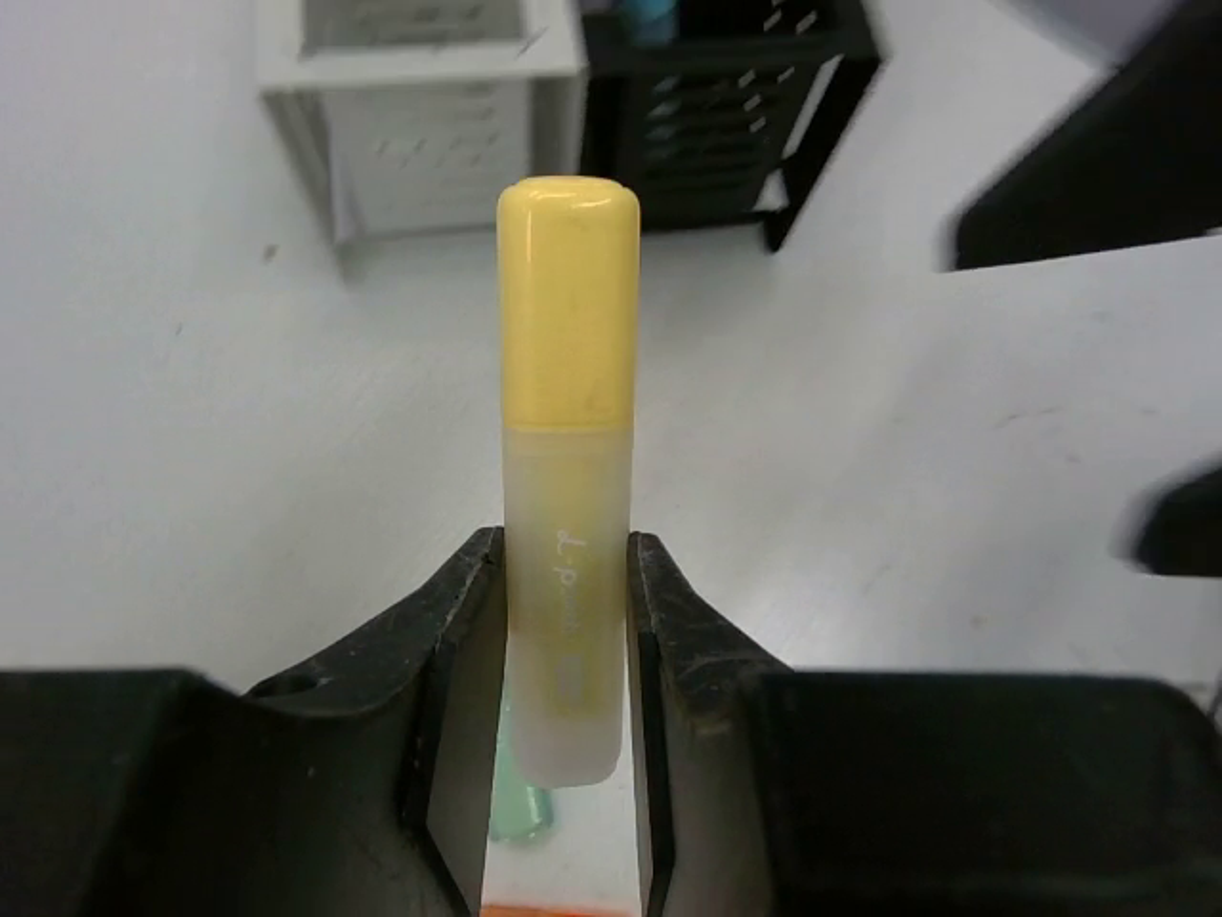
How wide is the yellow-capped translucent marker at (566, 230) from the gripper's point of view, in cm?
Close to 2.2 centimeters.
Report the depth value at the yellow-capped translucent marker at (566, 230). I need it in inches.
It's roughly 4.6 inches from the lens.
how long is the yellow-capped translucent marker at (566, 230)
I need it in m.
Roughly 0.114 meters.
